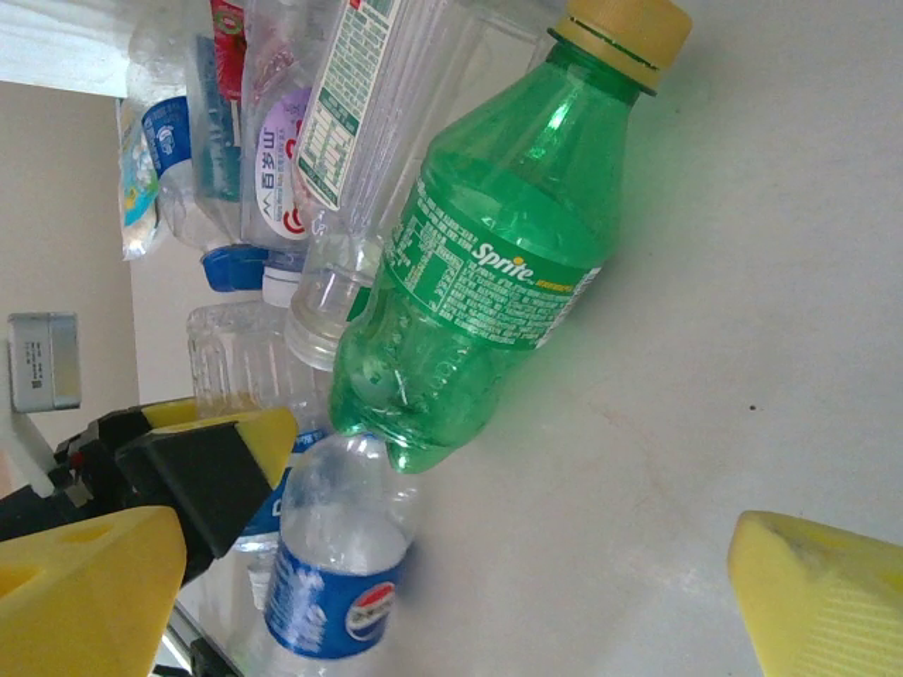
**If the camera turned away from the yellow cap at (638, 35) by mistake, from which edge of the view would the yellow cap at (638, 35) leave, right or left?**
right

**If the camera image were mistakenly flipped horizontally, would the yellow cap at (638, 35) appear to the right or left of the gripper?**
left

